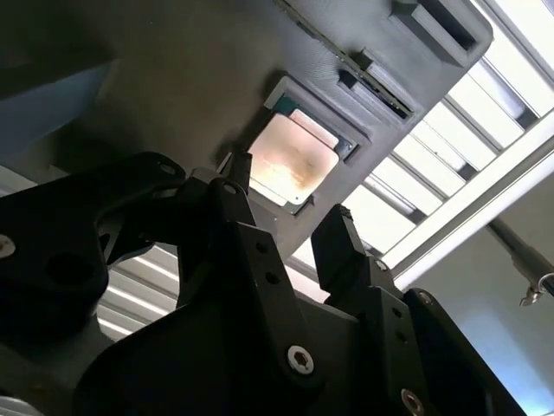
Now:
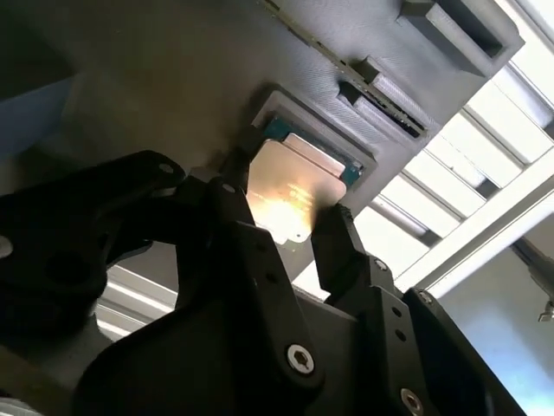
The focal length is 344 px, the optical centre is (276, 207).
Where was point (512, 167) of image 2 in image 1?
[488, 152]
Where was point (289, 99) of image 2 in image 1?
[296, 83]
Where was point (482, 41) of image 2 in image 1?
[459, 36]
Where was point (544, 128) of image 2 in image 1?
[517, 119]
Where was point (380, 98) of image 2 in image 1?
[373, 83]
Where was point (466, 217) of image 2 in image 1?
[448, 197]
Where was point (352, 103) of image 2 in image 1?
[350, 88]
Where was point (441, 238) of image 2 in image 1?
[426, 216]
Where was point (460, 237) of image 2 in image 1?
[443, 216]
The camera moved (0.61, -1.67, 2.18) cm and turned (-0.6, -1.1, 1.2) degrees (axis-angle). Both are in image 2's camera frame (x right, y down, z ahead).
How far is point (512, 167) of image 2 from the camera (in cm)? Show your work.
Match in image 1: (488, 152)
Lens distortion: small
Without the rotation = (488, 152) rotated by (0.6, 1.1, -1.2) degrees = (496, 143)
Parallax in y = 143 − 167 = -24 px
Pixels from centre = 143 − 207 = -64 px
Depth = (focal length × move down − pixels from centre × move ahead) / parallax = (344 × (-1.67) − (-64) × 2.18) / (-24) = (-574.48 − (-139.52)) / (-24) = -434.96 / (-24) = 18.1 cm
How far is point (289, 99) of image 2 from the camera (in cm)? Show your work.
Match in image 1: (296, 83)
Lens distortion: small
Without the rotation = (296, 83) rotated by (0.6, 1.1, -1.2) degrees = (300, 78)
Parallax in y = 78 − 99 = -21 px
Pixels from centre = 78 − 207 = -129 px
Depth = (focal length × move down − pixels from centre × move ahead) / parallax = (344 × (-1.67) − (-129) × 2.18) / (-21) = (-574.48 − (-281.22)) / (-21) = -293.26 / (-21) = 14.0 cm
